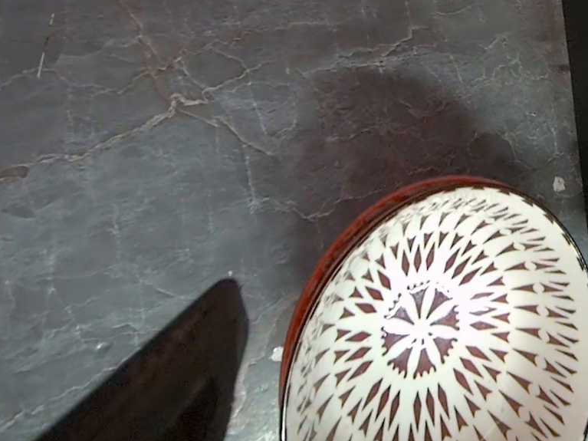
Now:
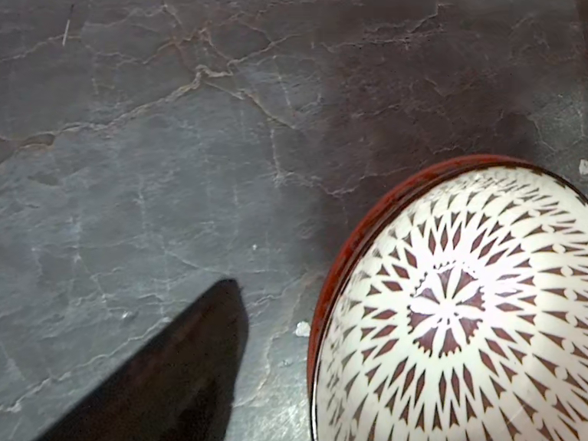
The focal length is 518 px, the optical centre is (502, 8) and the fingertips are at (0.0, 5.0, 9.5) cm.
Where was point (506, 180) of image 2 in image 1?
[476, 200]
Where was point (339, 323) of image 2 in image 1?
[310, 346]
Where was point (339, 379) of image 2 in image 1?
[311, 402]
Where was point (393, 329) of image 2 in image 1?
[367, 351]
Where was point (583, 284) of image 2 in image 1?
[554, 300]
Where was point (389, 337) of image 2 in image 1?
[363, 359]
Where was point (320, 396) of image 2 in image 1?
[289, 420]
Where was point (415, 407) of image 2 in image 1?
[389, 429]
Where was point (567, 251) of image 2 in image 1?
[538, 269]
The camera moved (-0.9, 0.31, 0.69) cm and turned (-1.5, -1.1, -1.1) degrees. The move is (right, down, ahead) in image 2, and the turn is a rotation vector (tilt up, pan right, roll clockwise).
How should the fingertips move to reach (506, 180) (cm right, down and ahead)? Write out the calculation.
In image 1: (476, 200)
Lens distortion: small
With the camera's turn undone = (476, 200) rotated by (1.5, 1.1, 1.1) degrees = (483, 184)
Parallax in x = 483 - 506 = -23 px
Pixels from centre = 483 - 502 = -19 px
Depth = (focal length · move right - pixels from centre · move ahead) / parallax = (518 · (-0.9) - (-19) · 0.69) / (-23) = (-466.2 - (-13.11)) / (-23) = -453.09 / (-23) = 19.7 cm
Right of the camera ≈ 0.1 cm
Down from the camera ≈ 6.1 cm
Offset = (right, down, depth) - fingertips = (0.1, 6.1, 19.7) - (0.0, 5.0, 9.5) = (0.1, 1.1, 10.2) cm
Between the fingers? no
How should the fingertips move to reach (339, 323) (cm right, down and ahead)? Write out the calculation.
In image 1: (310, 346)
Lens distortion: small
With the camera's turn undone = (310, 346) rotated by (1.5, 1.1, 1.1) degrees = (318, 321)
Parallax in x = 318 - 339 = -21 px
Pixels from centre = 318 - 502 = -184 px
Depth = (focal length · move right - pixels from centre · move ahead) / parallax = (518 · (-0.9) - (-184) · 0.69) / (-21) = (-466.2 - (-126.96)) / (-21) = -339.24 / (-21) = 16.2 cm
Right of the camera ≈ -5.1 cm
Down from the camera ≈ 9.3 cm
Offset = (right, down, depth) - fingertips = (-5.1, 9.3, 16.2) - (0.0, 5.0, 9.5) = (-5.1, 4.3, 6.7) cm
Between the fingers? no
